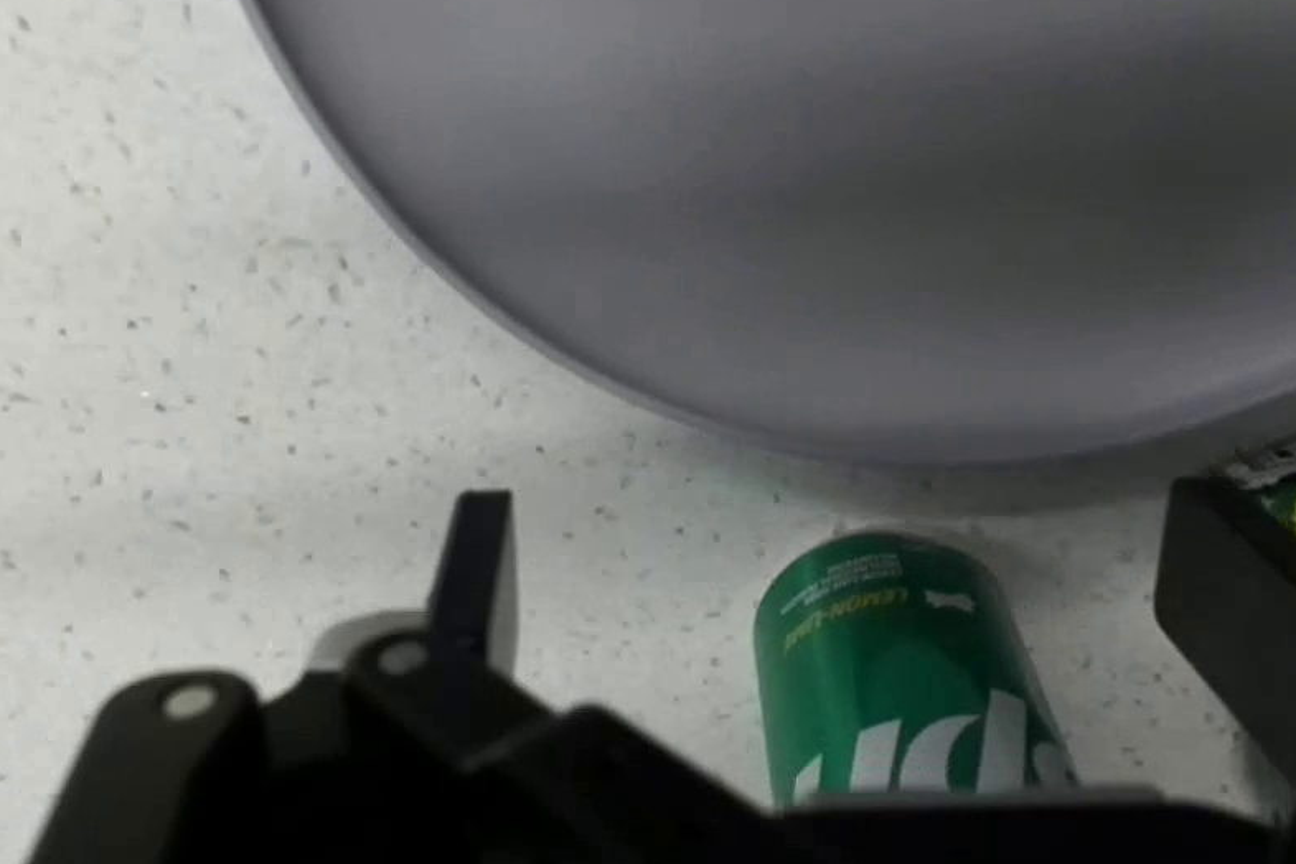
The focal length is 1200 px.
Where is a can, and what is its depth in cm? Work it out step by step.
Pixel: (899, 688)
Edges: (758, 677), (1026, 653)
Size in the image = sqrt((1026 - 758)**2 + (677 - 653)**2) = 269 px
Real size ~ 5.3 cm
Distance = focal length * real size / size in the image = 1200 * 5.3 / 269 = 23.6 cm
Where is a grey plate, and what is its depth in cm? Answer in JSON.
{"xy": [957, 140], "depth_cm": 22.1}
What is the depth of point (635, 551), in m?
0.271
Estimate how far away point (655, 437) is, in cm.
25.7
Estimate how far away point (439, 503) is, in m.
0.266
